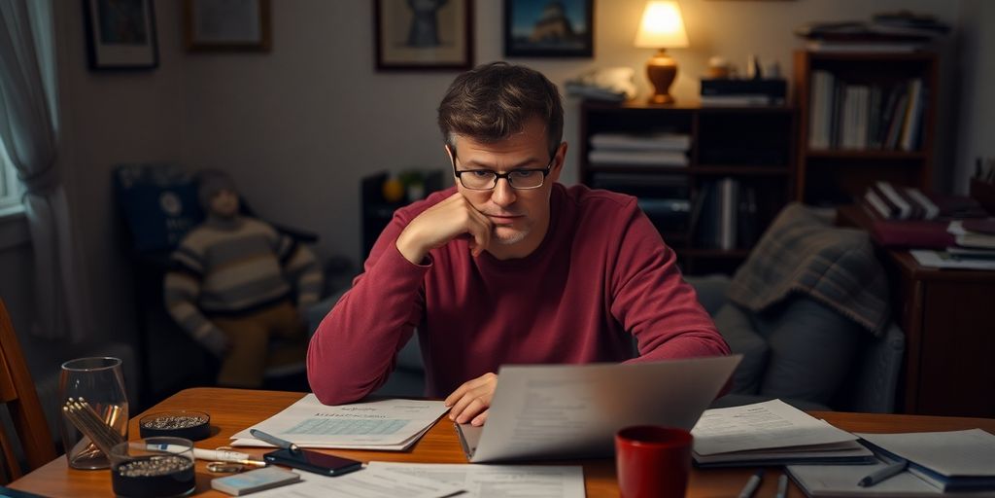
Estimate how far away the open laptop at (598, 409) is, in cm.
112.9
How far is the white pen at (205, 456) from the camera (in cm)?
124.6
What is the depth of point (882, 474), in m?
1.18
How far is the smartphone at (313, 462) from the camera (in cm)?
122.9
